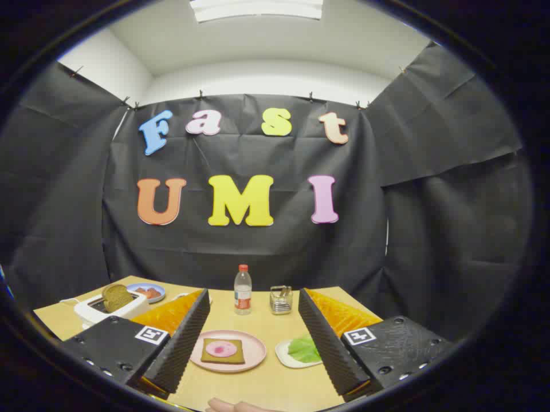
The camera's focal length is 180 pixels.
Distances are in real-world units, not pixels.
straight-line distance the point at (360, 142) to the point at (415, 224):
71 centimeters
the point at (309, 285) distance from the point at (350, 98):
161 centimeters
the point at (309, 285) vs the point at (415, 224) farther:
the point at (309, 285)
the point at (187, 189) camera range:
96 centimeters
the point at (360, 142) depth from viewpoint:
110 centimeters
